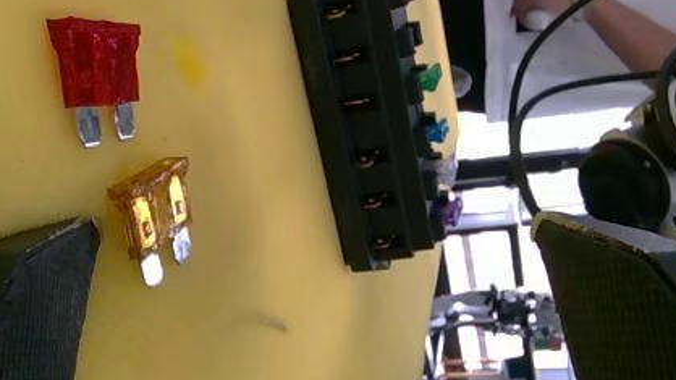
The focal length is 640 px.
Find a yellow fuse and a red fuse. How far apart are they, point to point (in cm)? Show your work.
Yellow fuse: at (152, 214), depth ≈ 11.0 cm
Red fuse: at (96, 68), depth ≈ 10.1 cm
Gap across the image ≈ 2.4 cm
Depth gap = 11.0 - 10.1 = 0.9 cm
Straight-line distance = √(gap across the image² + depth gap²) = √(2.4² + 0.9²) = 2.6 cm
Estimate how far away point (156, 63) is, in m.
0.123
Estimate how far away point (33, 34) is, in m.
0.094
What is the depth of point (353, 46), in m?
0.200
